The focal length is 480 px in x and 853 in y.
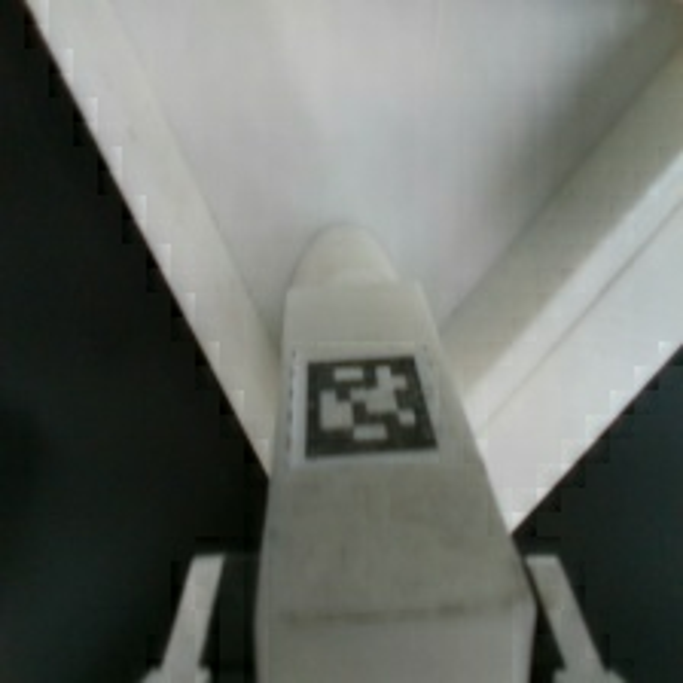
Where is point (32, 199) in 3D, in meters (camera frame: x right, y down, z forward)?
(-0.082, -0.020, 0.127)

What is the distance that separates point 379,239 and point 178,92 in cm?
5.8

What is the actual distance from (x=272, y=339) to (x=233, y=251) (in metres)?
0.018

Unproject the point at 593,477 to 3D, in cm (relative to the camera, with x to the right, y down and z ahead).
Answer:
(8.3, 2.7, 16.3)

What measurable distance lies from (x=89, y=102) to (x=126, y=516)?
0.259 feet

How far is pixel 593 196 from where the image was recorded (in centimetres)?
13.0

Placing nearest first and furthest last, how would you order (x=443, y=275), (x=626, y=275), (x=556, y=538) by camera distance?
(x=626, y=275) < (x=443, y=275) < (x=556, y=538)

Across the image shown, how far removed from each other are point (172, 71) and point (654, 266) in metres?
0.125

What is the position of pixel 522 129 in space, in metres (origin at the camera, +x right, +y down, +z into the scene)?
(0.049, -0.033, 0.135)

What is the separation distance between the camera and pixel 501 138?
135mm

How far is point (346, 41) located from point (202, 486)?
3.36 inches

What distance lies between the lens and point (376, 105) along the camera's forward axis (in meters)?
0.130

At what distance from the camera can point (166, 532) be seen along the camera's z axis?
0.151m

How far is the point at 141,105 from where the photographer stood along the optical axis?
0.369ft

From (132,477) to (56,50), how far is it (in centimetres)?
7.6

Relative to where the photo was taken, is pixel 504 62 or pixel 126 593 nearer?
pixel 504 62

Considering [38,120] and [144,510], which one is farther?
[144,510]

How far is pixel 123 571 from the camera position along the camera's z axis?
0.152 meters

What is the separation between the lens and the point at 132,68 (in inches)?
4.56

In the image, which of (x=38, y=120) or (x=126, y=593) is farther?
(x=126, y=593)

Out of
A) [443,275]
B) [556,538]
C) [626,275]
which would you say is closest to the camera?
[626,275]

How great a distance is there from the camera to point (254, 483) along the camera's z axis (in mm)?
150

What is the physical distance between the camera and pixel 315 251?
13.2 cm
